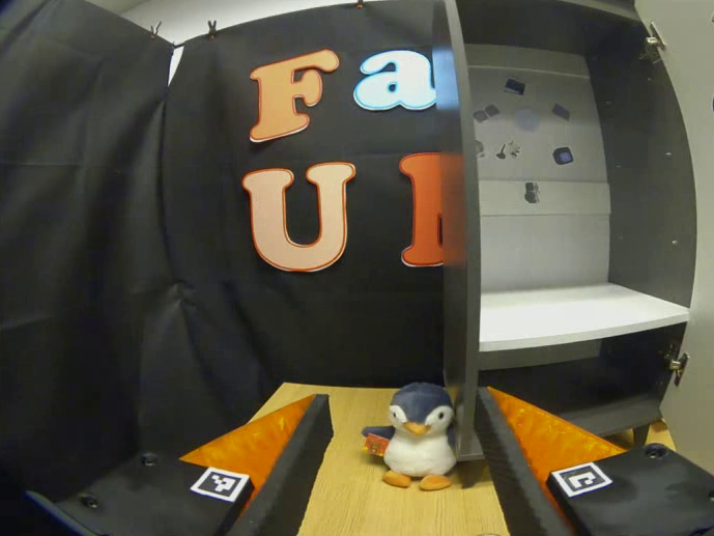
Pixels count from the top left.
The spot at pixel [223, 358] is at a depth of 93.3 centimetres.
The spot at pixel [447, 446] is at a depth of 44.9 centimetres.
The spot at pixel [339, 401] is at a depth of 79.2 centimetres.
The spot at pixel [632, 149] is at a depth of 41.3 centimetres.
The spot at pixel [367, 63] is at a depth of 77.5 centimetres.
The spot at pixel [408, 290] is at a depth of 81.1 centimetres.
